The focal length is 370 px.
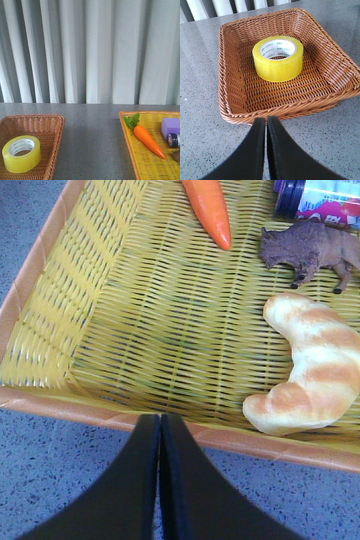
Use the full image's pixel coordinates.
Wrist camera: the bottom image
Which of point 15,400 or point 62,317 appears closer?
point 15,400

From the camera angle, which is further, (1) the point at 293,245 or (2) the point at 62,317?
(1) the point at 293,245

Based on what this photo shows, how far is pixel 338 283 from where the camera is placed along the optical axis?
32.5 centimetres

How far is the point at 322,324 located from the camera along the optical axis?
26.2 cm

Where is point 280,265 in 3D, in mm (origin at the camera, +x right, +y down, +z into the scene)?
(88, -83, 331)

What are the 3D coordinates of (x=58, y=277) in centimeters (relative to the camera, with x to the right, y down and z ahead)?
(-8.5, -5.8, 25.6)

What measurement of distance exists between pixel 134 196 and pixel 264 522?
1.120 feet

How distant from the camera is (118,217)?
323 millimetres

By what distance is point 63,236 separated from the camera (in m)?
0.26

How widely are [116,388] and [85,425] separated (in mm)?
35

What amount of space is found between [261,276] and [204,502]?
0.929 feet

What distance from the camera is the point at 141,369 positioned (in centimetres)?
28.0

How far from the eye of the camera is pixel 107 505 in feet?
0.22

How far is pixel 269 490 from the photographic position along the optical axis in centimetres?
25.2

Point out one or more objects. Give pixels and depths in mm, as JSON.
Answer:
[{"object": "croissant", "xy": [315, 363], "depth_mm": 251}, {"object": "yellow tray", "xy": [41, 315], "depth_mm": 240}]

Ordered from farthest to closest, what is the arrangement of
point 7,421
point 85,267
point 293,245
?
1. point 293,245
2. point 85,267
3. point 7,421

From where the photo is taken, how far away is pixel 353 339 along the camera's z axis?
25.4cm

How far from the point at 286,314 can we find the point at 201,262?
9.3 cm
